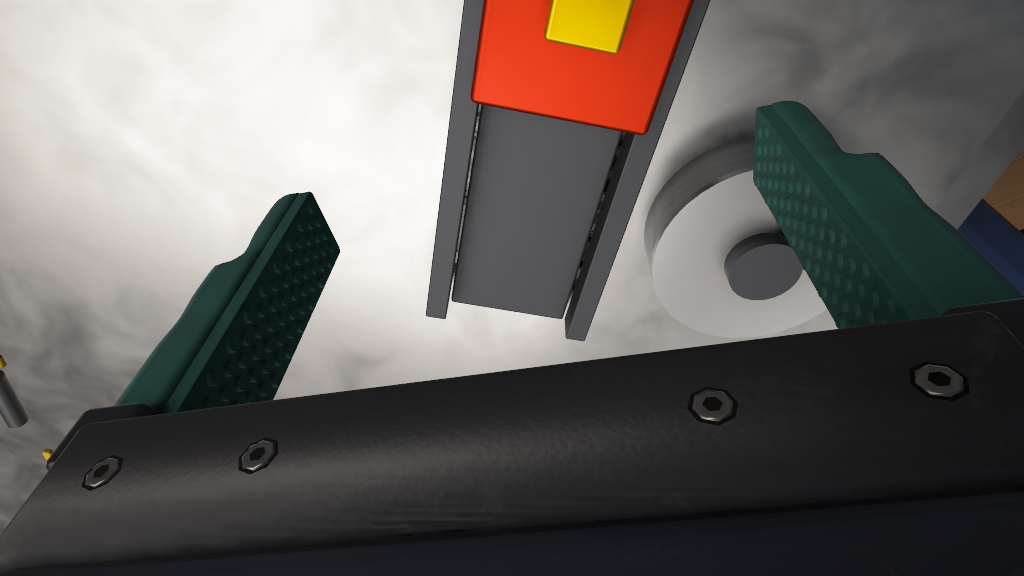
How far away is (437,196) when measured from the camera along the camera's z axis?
1.061 feet

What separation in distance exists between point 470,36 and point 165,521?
22.2cm

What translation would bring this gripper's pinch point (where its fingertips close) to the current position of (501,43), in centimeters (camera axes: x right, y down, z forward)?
(-0.8, -7.2, 8.6)

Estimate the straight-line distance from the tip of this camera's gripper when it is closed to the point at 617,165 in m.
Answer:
0.152

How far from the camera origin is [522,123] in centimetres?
28.2

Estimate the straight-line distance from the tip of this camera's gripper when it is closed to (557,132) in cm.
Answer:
14.4

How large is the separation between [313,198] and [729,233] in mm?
214

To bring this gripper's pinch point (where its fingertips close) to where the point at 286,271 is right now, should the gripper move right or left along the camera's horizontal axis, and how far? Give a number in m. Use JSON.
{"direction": "left", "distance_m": 0.056}

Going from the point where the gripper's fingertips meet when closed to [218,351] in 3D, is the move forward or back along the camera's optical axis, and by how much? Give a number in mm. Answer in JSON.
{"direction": "back", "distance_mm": 42}

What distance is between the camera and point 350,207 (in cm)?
33.0

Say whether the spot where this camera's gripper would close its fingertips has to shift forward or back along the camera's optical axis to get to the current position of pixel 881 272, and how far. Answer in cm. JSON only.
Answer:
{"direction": "back", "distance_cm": 6.4}

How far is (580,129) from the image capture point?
283 millimetres

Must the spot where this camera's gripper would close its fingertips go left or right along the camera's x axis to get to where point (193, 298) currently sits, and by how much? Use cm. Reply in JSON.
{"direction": "left", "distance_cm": 7.1}

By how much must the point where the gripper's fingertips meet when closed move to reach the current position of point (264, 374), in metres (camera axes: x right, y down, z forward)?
(-0.055, 0.044, -0.029)

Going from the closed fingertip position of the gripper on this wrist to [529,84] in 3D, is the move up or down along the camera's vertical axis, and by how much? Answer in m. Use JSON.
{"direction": "up", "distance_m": 0.059}

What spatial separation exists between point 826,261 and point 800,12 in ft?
0.675

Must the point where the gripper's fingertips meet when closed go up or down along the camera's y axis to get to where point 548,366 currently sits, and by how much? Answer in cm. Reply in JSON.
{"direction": "down", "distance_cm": 3.5}

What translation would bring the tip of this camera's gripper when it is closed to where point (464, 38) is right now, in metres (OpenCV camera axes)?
(-0.024, -0.077, 0.093)

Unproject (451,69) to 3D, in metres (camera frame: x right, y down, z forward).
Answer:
(-0.029, -0.104, 0.279)

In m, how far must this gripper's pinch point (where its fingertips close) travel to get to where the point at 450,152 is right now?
0.135
